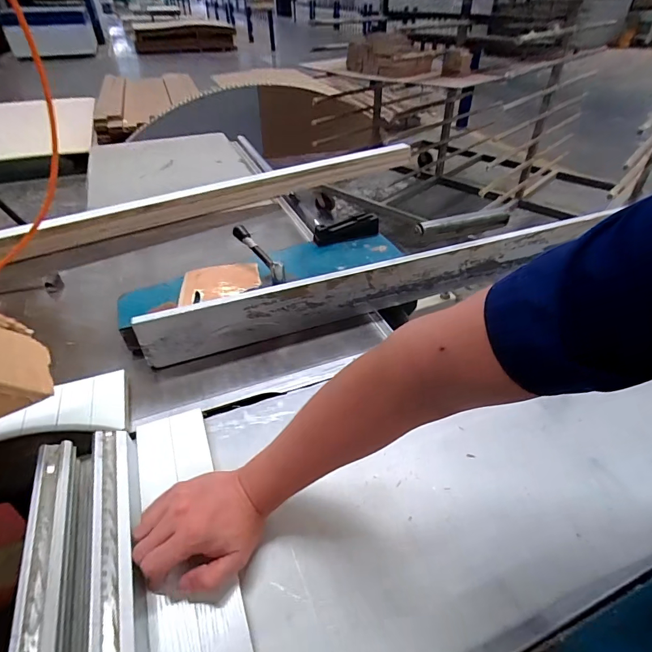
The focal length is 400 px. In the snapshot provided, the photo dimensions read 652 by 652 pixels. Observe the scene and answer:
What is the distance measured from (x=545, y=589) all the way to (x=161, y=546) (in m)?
0.371

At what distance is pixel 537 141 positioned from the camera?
86.16 inches

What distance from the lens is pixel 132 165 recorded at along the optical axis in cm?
138.9

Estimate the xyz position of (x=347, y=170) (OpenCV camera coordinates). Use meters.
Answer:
(0.067, -0.482, 1.237)

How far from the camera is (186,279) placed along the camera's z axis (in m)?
0.716

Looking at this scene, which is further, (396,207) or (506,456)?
(396,207)

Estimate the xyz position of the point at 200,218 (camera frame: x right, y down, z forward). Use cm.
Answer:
(-32.9, -28.0, 104.7)

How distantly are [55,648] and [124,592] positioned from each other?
0.174 feet

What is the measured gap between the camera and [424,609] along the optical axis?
37.3 cm

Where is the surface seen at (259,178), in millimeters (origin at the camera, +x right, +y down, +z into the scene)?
(-183, -406, 1100)

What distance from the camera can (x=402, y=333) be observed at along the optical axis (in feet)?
0.967

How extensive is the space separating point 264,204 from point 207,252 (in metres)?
0.247

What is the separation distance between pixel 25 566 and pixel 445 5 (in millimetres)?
2855

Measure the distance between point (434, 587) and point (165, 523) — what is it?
0.269 meters

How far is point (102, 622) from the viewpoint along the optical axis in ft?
1.027

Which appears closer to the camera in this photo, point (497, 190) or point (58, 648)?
point (58, 648)

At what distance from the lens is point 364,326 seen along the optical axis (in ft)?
2.284

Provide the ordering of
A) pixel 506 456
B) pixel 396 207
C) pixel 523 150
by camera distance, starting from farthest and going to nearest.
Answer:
pixel 396 207
pixel 523 150
pixel 506 456

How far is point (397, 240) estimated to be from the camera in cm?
272.6

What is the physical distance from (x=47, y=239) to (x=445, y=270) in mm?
854

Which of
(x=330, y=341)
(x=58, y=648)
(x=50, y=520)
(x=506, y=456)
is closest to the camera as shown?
(x=58, y=648)

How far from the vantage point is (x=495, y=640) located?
1.168 ft

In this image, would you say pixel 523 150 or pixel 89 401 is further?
pixel 523 150
